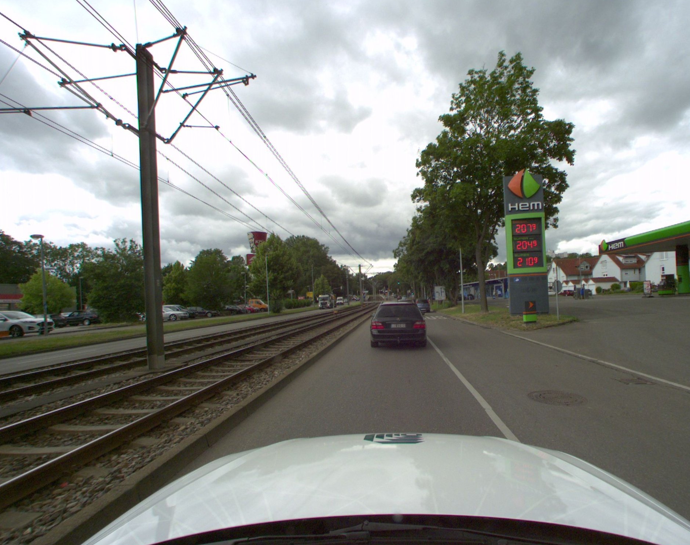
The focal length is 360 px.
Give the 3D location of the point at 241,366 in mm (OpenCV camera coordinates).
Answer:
(-2511, 2304, 9027)

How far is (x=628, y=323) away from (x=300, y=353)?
41.5 ft

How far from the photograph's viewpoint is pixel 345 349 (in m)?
11.0

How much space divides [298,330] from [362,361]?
34.7 feet

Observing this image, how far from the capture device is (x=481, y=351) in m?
9.64

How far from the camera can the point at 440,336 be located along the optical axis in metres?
13.7

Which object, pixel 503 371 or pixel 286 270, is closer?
pixel 503 371

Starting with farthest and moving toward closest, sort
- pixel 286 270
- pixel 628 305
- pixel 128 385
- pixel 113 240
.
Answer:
1. pixel 286 270
2. pixel 113 240
3. pixel 628 305
4. pixel 128 385

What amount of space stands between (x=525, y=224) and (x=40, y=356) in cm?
2268

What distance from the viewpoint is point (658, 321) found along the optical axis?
12.4 meters

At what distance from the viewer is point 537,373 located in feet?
21.6

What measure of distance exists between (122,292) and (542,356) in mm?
33242

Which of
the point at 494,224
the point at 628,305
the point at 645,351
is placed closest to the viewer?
the point at 645,351

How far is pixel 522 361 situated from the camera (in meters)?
7.93

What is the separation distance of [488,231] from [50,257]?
97.4 meters

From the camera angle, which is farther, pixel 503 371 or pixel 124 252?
pixel 124 252

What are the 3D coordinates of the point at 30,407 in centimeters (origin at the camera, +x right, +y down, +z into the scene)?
(-455, 197, 569)

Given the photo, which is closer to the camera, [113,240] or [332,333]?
[332,333]

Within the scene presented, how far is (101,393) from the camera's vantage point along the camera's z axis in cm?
649

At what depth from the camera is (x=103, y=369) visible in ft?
32.3

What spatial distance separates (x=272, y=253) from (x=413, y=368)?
1846 inches

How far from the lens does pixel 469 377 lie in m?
6.59

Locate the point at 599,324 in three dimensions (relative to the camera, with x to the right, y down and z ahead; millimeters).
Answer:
(10508, 2092, 13353)
